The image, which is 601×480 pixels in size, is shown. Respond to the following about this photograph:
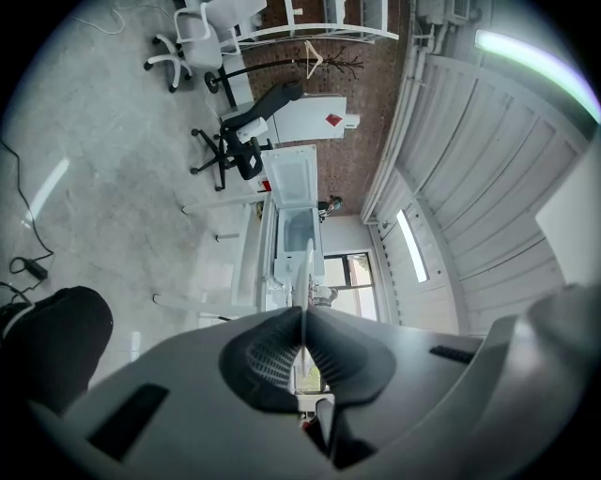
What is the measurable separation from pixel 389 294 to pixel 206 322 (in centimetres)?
311.9

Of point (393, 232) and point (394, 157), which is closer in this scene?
point (394, 157)

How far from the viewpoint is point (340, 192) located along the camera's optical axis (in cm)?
292.7

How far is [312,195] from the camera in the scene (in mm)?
700

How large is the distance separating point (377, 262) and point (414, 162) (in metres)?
2.16

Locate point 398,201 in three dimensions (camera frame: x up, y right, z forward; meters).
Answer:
(0.689, 1.838, 2.315)

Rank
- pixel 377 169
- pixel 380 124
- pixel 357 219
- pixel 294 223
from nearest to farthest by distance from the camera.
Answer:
pixel 294 223
pixel 380 124
pixel 377 169
pixel 357 219

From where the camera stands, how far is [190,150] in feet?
2.85

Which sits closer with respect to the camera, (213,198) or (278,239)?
(278,239)

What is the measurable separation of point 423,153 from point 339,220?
236.0cm

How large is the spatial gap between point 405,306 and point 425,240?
135.9 cm

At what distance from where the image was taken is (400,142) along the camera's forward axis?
1548 mm

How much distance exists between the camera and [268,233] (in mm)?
645

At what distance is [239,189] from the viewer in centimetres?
175.2

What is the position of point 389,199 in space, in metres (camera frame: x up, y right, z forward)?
(0.806, 1.847, 2.631)

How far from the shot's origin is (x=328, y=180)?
2.64 metres

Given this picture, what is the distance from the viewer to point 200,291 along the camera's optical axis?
3.090 feet

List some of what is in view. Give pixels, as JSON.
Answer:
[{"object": "plate", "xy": [302, 282]}]
